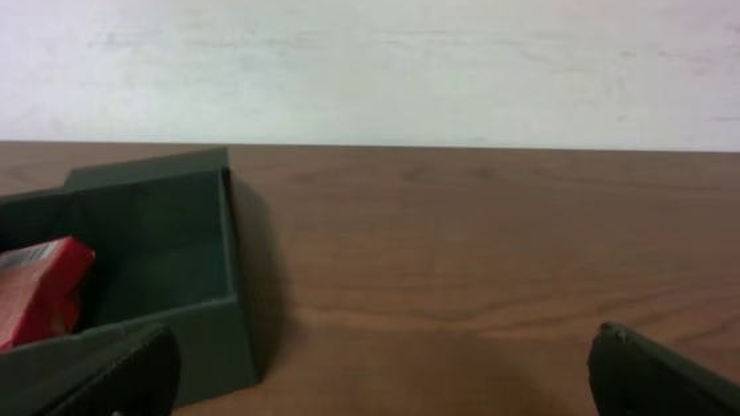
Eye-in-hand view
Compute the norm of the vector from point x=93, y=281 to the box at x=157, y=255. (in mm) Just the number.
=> 56
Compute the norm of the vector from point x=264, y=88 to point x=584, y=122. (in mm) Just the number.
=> 443
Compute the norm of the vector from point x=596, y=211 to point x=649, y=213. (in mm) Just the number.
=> 54
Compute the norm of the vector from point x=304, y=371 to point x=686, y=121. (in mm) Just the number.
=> 592
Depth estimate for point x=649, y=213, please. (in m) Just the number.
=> 0.445
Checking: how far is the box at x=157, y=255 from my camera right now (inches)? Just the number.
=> 15.3
